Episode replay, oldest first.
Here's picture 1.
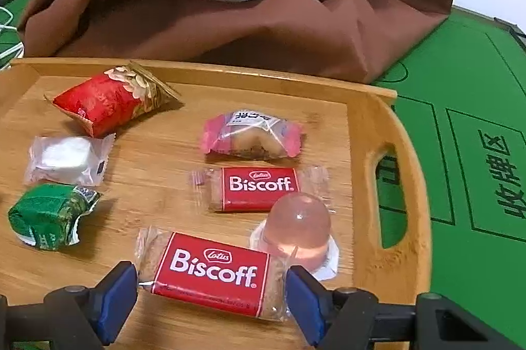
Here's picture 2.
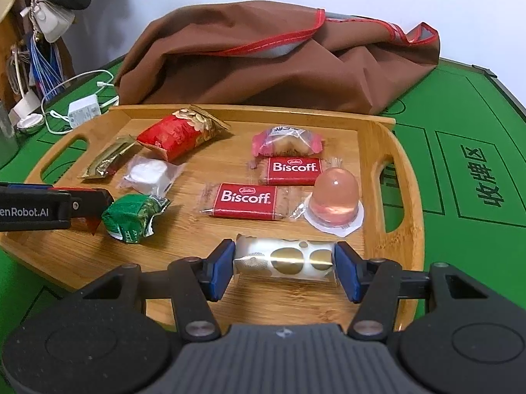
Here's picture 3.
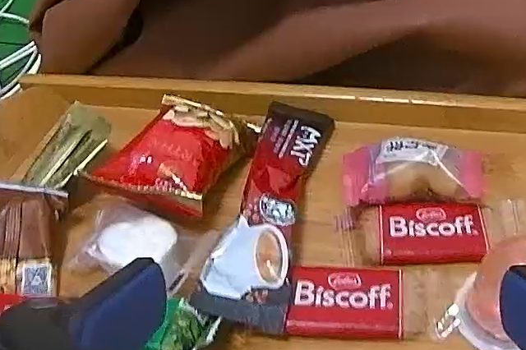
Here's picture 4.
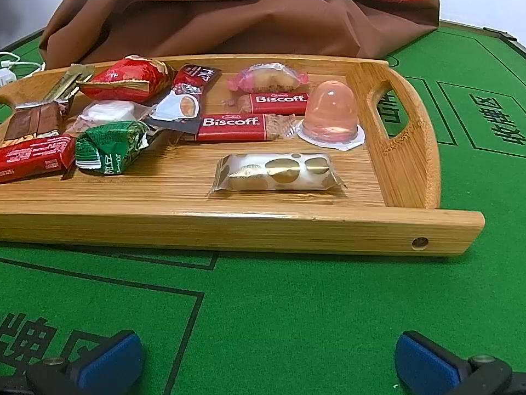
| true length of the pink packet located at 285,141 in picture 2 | 6.7cm. |
